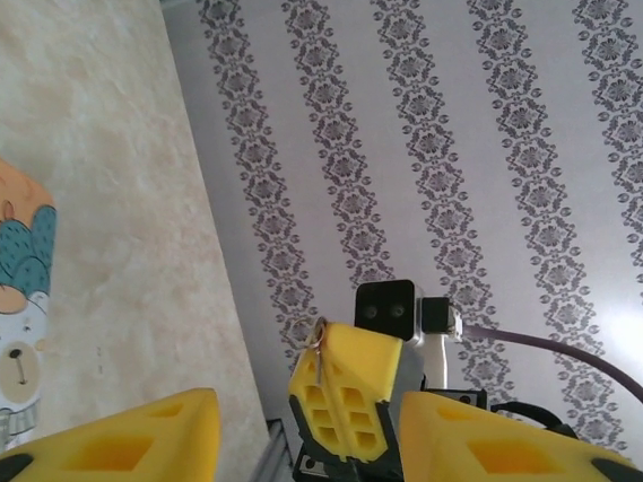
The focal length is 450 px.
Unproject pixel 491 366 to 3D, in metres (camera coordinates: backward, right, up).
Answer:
(-0.686, 0.260, -0.193)

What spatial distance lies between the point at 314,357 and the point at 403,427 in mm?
108

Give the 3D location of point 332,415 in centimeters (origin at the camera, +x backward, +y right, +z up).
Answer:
(-20.1, 0.5, -8.0)

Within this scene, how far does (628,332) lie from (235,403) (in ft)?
1.88

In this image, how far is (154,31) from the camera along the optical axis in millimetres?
614

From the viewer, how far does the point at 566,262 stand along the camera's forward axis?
66.3 centimetres

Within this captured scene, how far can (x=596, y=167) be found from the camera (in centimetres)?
65.2

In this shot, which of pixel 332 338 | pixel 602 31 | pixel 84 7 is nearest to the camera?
pixel 332 338

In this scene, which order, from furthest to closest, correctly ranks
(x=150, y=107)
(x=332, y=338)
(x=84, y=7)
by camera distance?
(x=150, y=107), (x=84, y=7), (x=332, y=338)

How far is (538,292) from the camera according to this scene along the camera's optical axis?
2.195 feet

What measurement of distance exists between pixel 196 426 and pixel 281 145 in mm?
666

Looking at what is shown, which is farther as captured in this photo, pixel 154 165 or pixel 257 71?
pixel 257 71

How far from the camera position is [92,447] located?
0.221 ft

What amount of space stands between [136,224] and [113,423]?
0.41 metres

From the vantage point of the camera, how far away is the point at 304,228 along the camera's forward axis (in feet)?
2.34

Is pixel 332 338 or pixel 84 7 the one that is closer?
pixel 332 338

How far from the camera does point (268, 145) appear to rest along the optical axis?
716 mm

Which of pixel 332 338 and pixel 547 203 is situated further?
pixel 547 203

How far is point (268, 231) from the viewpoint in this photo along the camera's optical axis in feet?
2.36

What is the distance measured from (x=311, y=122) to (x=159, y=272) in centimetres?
36.1

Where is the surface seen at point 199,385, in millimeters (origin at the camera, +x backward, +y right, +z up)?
(-488, -136, -162)

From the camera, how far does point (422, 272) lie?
69.0 centimetres

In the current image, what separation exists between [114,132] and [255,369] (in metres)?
0.44
